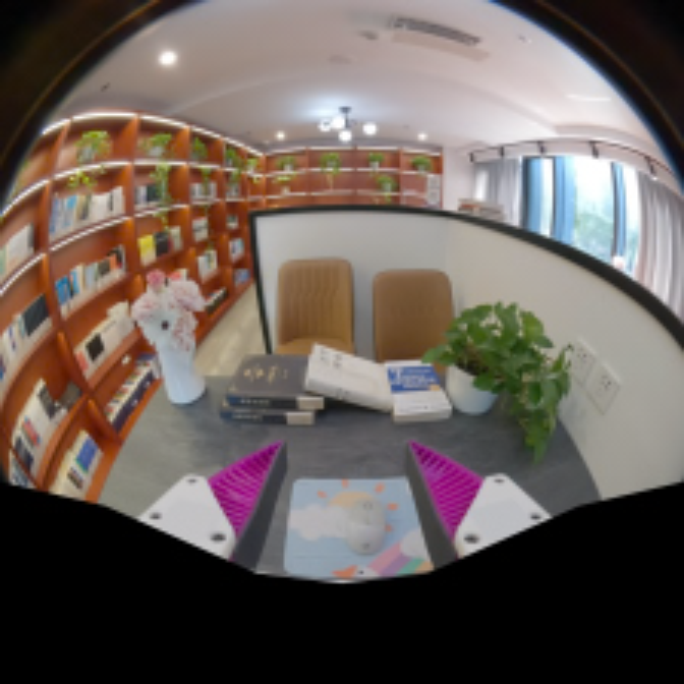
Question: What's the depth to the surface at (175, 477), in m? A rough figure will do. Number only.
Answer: 0.4

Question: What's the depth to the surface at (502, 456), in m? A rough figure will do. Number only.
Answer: 0.5

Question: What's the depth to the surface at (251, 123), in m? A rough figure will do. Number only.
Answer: 2.3

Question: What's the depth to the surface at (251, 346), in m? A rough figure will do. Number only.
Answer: 2.4

